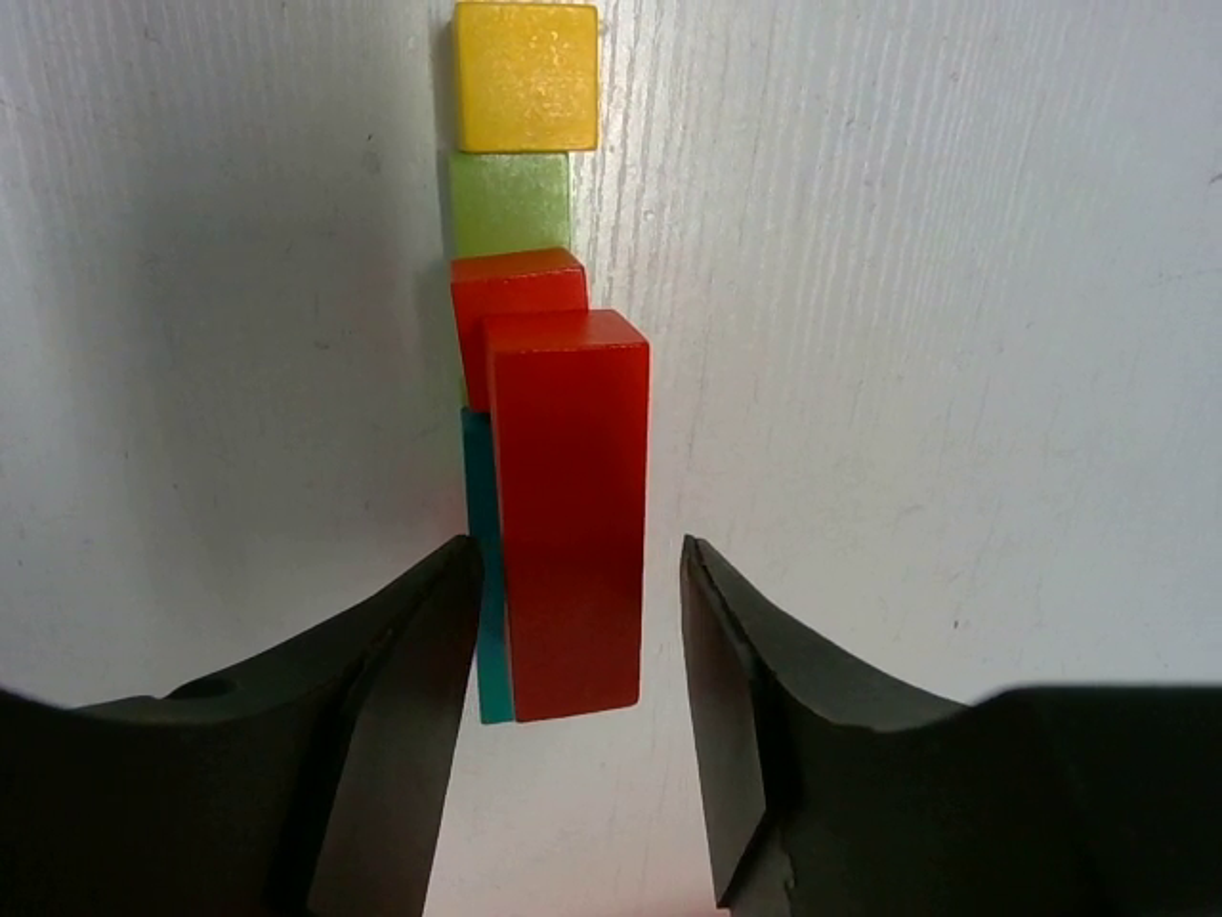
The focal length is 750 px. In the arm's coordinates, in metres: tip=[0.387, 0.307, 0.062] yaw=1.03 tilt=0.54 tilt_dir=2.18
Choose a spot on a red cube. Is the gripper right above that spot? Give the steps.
Red cube: pixel (566, 371)
Going straight down, the gripper lands at: (579, 553)
Offset right in the picture ≈ -0.004 m
Offset up in the picture ≈ 0.042 m
Picture right, in the arm's axes = (cos(yaw), sin(yaw)) = (cos(1.03), sin(1.03)) = (0.515, 0.857)
Picture up, in the arm's axes = (-sin(yaw), cos(yaw)) = (-0.857, 0.515)
Move = offset right * picture right + offset up * picture up = -0.004 * (0.515, 0.857) + 0.042 * (-0.857, 0.515) = (-0.038, 0.018) m
Target = tip + move = (0.387, 0.307) + (-0.038, 0.018) = (0.349, 0.325) m
Length of the move = sqrt((-0.038)^2 + 0.018^2) = 0.042 m
Lined up (within 0.02 m)? 0.042 >= 0.02, so no
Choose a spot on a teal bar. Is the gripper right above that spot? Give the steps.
Teal bar: pixel (478, 516)
Going straight down, the gripper lands at: (579, 553)
Offset right in the picture ≈ -0.018 m
Offset up in the picture ≈ 0.005 m
Picture right, in the arm's axes = (cos(yaw), sin(yaw)) = (cos(1.03), sin(1.03)) = (0.515, 0.857)
Picture up, in the arm's axes = (-sin(yaw), cos(yaw)) = (-0.857, 0.515)
Move = offset right * picture right + offset up * picture up = -0.018 * (0.515, 0.857) + 0.005 * (-0.857, 0.515) = (-0.014, -0.013) m
Target = tip + move = (0.387, 0.307) + (-0.014, -0.013) = (0.373, 0.294) m
Length of the move = sqrt((-0.014)^2 + (-0.013)^2) = 0.019 m
Lined up (within 0.02 m)? 0.019 < 0.02, so yes
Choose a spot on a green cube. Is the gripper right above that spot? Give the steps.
Green cube: pixel (506, 199)
Going straight down, the gripper lands at: (579, 553)
Offset right in the picture ≈ -0.008 m
Offset up in the picture ≈ 0.065 m
Picture right, in the arm's axes = (cos(yaw), sin(yaw)) = (cos(1.03), sin(1.03)) = (0.515, 0.857)
Picture up, in the arm's axes = (-sin(yaw), cos(yaw)) = (-0.857, 0.515)
Move = offset right * picture right + offset up * picture up = -0.008 * (0.515, 0.857) + 0.065 * (-0.857, 0.515) = (-0.060, 0.027) m
Target = tip + move = (0.387, 0.307) + (-0.060, 0.027) = (0.327, 0.334) m
Length of the move = sqrt((-0.060)^2 + 0.027^2) = 0.066 m
Lined up (within 0.02 m)? 0.066 >= 0.02, so no
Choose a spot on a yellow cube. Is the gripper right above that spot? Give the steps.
Yellow cube: pixel (527, 56)
Going straight down, the gripper lands at: (579, 553)
Offset right in the picture ≈ -0.004 m
Offset up in the picture ≈ 0.090 m
Picture right, in the arm's axes = (cos(yaw), sin(yaw)) = (cos(1.03), sin(1.03)) = (0.515, 0.857)
Picture up, in the arm's axes = (-sin(yaw), cos(yaw)) = (-0.857, 0.515)
Move = offset right * picture right + offset up * picture up = -0.004 * (0.515, 0.857) + 0.090 * (-0.857, 0.515) = (-0.079, 0.043) m
Target = tip + move = (0.387, 0.307) + (-0.079, 0.043) = (0.308, 0.350) m
Length of the move = sqrt((-0.079)^2 + 0.043^2) = 0.090 m
Lined up (within 0.02 m)? 0.090 >= 0.02, so no
